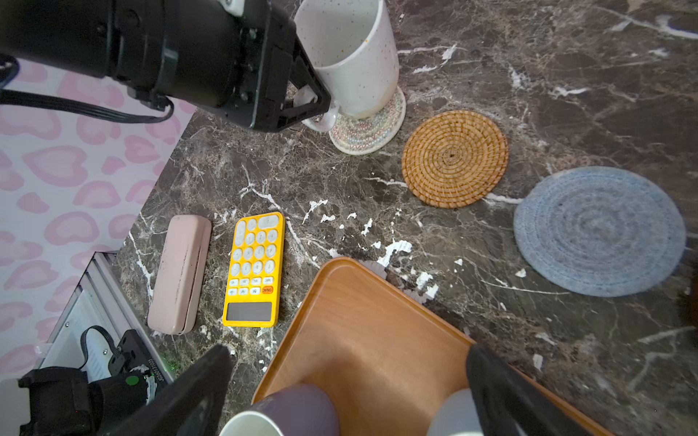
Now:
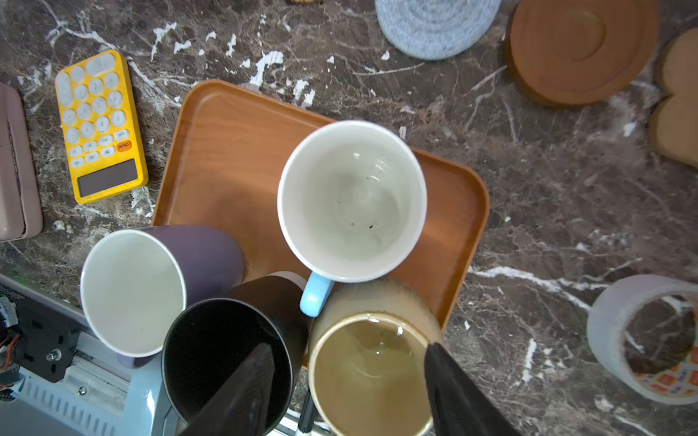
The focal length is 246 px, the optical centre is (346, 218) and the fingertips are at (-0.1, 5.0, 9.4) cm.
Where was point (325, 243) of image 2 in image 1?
out of view
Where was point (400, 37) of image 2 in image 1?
[542, 263]
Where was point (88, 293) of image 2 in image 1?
out of view
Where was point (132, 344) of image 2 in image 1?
out of view
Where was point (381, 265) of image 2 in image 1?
out of view
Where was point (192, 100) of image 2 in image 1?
[327, 268]
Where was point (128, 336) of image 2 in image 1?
out of view
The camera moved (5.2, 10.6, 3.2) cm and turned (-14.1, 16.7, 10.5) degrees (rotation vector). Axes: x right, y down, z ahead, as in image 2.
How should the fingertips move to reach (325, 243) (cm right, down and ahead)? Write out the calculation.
Same point in image 1: out of view, so can't triangulate
Depth ≈ 16.8 cm
Right of the camera = (x − centre x) × depth ÷ focal length = (325 − 346) × 16.8 ÷ 246 = -1.4 cm
Down from the camera = (y − centre y) × depth ÷ focal length = (243 − 218) × 16.8 ÷ 246 = 1.7 cm
Offset = (right, down, depth) − fingertips = (-1.4, 1.7, 16.8) − (-0.1, 5.0, 9.4) = (-1.3, -3.3, 7.4) cm
Between the fingers? no
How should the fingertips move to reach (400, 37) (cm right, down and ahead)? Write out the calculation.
Same point in image 1: (542, 263)
Lens distortion: small, but non-square pixels can throw off triangulation
Depth ≈ 22.2 cm
Right of the camera ≈ 4.9 cm
Down from the camera ≈ -15.4 cm
Offset = (right, down, depth) − fingertips = (4.9, -15.4, 22.2) − (-0.1, 5.0, 9.4) = (5.0, -20.4, 12.8) cm
Between the fingers? no
